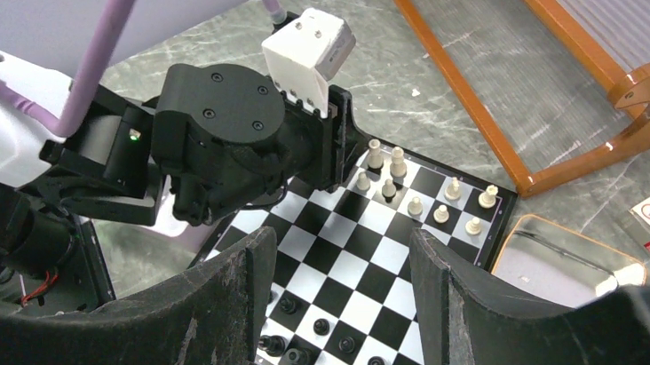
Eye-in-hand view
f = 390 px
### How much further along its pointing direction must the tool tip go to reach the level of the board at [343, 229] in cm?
About 15.4 centimetres, forward only.

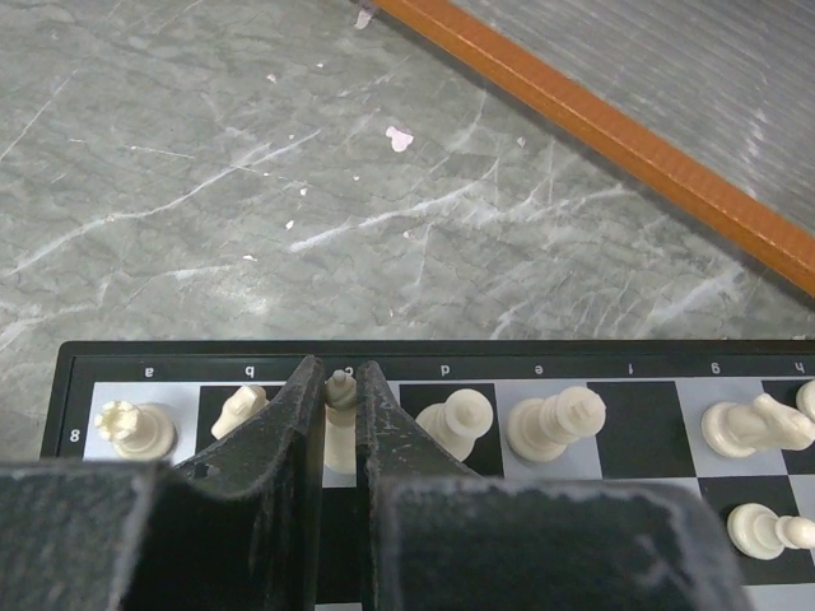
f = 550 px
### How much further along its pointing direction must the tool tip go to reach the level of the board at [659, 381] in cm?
About 1.8 centimetres, forward only.

